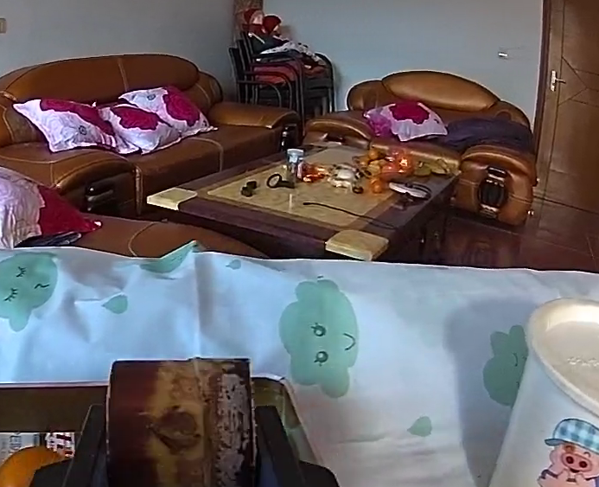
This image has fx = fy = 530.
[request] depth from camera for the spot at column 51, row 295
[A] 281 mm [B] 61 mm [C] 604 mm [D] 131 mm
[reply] [A]
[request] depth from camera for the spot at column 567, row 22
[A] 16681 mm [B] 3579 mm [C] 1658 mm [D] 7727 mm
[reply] [B]
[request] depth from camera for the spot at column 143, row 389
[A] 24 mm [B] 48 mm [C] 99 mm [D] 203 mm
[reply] [C]
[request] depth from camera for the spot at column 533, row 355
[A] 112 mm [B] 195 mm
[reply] [B]
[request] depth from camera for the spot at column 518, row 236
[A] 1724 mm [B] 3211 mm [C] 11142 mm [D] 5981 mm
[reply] [B]
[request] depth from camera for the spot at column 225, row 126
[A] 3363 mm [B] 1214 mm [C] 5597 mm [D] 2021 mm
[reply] [A]
